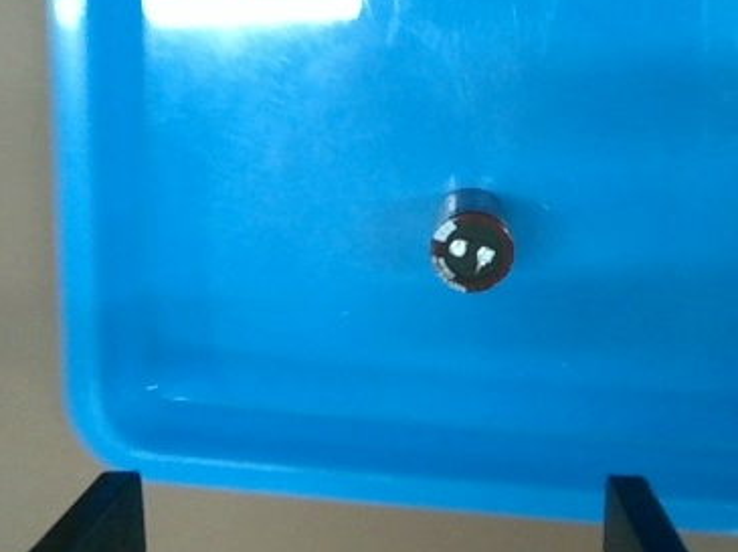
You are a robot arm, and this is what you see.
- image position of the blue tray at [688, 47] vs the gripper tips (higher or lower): higher
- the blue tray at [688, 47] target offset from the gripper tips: 4.5 in right, 4.7 in up, 6.1 in forward
